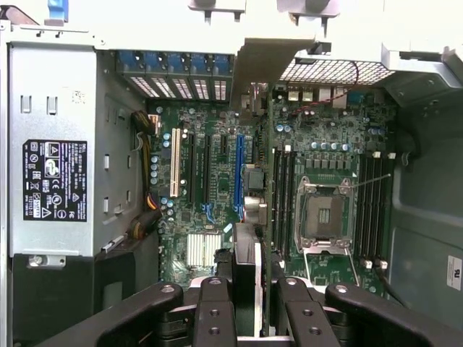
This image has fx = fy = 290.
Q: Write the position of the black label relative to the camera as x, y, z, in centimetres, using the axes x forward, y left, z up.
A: (22.2, 13.9, 1.1)
